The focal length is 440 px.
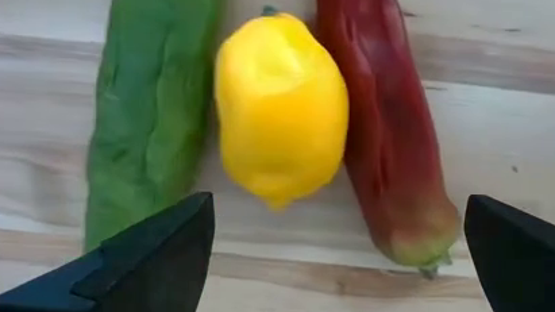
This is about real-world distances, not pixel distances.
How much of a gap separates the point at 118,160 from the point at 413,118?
0.106 meters

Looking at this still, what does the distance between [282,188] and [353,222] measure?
0.059 m

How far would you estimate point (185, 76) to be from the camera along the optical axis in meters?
0.153

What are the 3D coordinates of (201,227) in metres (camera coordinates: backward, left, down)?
(-0.097, 0.016, 0.015)

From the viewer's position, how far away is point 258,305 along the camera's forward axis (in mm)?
212

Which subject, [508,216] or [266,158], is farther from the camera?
[266,158]

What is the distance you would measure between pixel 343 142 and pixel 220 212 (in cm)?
7.5

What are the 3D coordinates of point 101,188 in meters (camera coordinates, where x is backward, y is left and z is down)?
(-0.167, 0.064, 0.012)

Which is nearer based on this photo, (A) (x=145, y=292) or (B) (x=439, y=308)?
(A) (x=145, y=292)

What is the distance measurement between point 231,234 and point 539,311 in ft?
0.470

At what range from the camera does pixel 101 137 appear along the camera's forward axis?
0.525ft

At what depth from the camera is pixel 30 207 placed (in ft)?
0.679

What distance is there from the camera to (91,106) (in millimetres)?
191

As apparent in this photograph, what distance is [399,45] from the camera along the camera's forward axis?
14.8 centimetres

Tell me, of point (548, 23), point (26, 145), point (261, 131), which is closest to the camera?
point (261, 131)

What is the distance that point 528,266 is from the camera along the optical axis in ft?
0.260

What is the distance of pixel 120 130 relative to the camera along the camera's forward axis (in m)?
0.157

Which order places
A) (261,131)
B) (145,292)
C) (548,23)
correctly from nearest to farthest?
1. (145,292)
2. (261,131)
3. (548,23)

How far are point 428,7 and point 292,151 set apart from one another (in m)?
0.084

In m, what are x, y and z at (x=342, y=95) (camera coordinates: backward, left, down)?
(-0.145, -0.022, -0.020)

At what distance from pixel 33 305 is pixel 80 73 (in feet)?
0.489

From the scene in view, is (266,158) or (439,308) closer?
(266,158)

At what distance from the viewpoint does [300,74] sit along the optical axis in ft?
0.457
